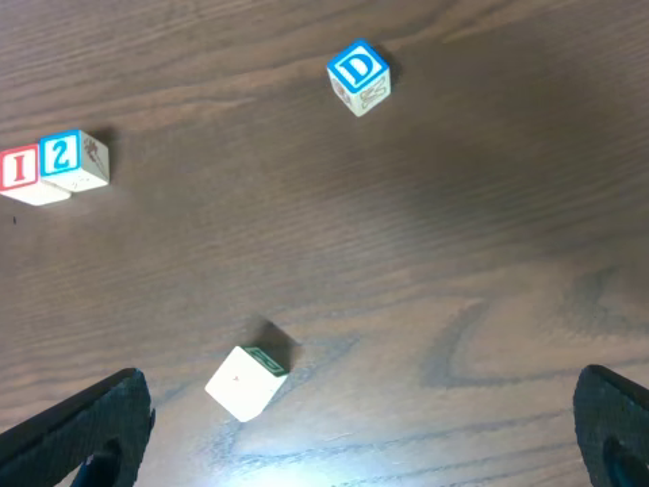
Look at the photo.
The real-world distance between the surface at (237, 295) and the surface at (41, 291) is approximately 143 mm.
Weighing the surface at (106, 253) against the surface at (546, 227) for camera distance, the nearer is the surface at (546, 227).
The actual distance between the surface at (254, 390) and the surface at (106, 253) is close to 152 mm.
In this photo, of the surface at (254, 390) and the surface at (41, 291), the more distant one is the surface at (41, 291).
